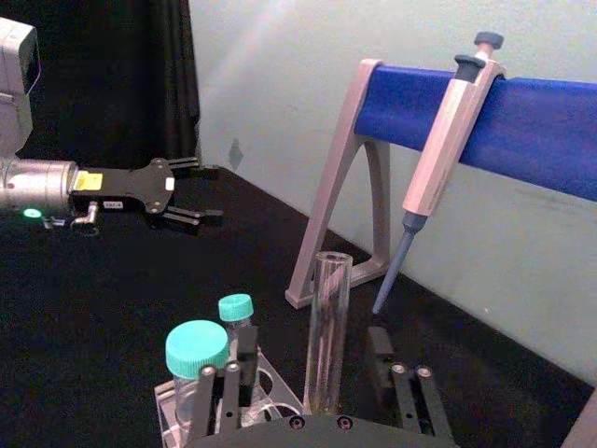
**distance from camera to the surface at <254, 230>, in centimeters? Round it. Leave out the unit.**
62

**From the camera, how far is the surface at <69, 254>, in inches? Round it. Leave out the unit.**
20

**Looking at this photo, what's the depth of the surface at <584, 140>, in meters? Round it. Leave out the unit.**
0.23

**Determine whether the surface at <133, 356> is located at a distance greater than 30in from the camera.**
Nope.

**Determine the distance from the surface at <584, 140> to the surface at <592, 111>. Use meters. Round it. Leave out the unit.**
0.02

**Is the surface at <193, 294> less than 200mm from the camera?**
Nope.

